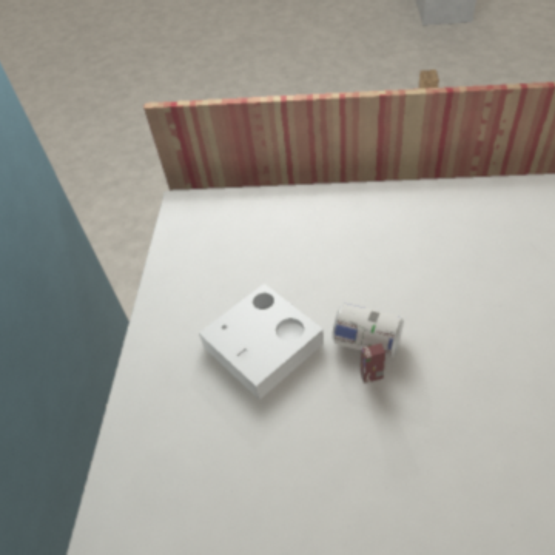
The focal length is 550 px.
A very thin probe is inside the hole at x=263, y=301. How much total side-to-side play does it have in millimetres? about 41 millimetres
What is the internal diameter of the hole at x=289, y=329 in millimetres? about 51 millimetres
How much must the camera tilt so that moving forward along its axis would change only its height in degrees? about 42 degrees
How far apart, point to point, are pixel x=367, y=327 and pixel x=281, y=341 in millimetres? about 150 millimetres
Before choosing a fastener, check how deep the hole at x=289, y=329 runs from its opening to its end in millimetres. about 15 millimetres
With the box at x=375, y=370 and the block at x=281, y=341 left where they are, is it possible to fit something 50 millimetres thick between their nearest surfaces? yes
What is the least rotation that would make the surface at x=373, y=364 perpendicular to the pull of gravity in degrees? about 89 degrees
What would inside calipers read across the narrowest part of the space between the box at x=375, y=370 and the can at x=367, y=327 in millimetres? about 10 millimetres
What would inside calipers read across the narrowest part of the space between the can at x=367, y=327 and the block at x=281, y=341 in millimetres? about 18 millimetres
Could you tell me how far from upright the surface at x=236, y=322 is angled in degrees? about 90 degrees
